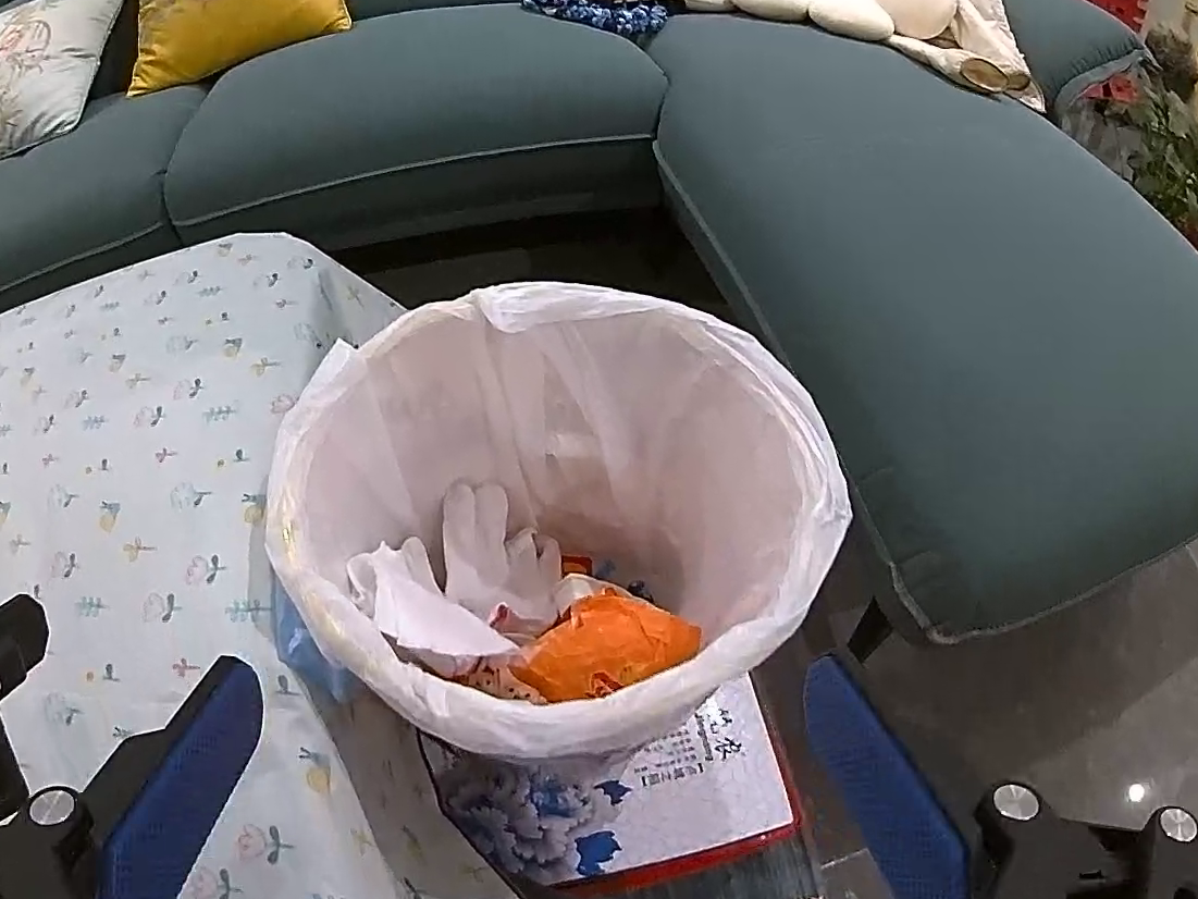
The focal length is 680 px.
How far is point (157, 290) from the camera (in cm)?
44.8
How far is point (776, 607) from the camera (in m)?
0.245
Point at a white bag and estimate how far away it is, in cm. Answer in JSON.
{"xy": [637, 429], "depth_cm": 41.1}
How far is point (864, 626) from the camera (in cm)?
64.1
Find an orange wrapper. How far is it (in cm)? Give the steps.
Location: (613, 640)
Edge pixels: (519, 679), (672, 614)
Apparent size = sqrt((672 - 519)^2 + (679 - 614)^2) = 166 px
Actual size ≈ 9.2 cm
Depth = focal length * actual size / apparent size = 680 * 9.2 / 166 = 37.7 cm
